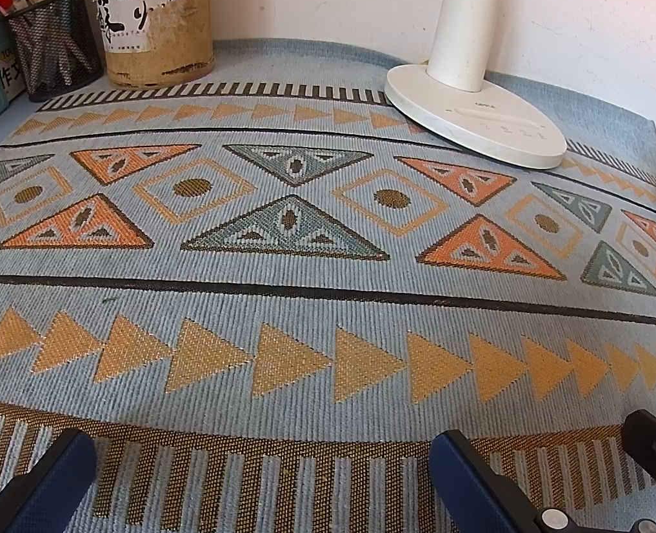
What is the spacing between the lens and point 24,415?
3.79 inches

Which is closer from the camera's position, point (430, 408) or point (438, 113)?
point (430, 408)

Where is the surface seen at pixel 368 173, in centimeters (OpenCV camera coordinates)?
(2.3, -5.1, 21.3)

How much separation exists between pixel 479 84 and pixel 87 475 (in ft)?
1.213

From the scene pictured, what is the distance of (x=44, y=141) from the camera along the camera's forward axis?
0.714ft

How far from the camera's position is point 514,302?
0.163 m

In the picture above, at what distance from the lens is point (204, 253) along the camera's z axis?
6.16 inches

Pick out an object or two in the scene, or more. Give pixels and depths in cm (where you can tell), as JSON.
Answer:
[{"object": "patterned mat", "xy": [264, 301], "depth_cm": 14.4}, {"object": "black mesh pen cup", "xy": [54, 43]}, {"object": "cardboard pen holder", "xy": [154, 20], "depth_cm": 23.7}]

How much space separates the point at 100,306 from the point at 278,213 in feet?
0.289

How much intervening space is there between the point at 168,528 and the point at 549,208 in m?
0.258

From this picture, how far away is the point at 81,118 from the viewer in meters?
0.241

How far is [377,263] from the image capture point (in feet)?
0.542

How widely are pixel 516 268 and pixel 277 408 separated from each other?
0.434 ft

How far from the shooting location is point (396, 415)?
120 millimetres

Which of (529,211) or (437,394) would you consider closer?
(437,394)

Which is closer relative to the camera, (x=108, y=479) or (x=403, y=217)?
(x=108, y=479)

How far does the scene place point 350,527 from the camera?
3.67 inches

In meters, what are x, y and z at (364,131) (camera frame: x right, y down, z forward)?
(0.026, -0.088, 0.249)
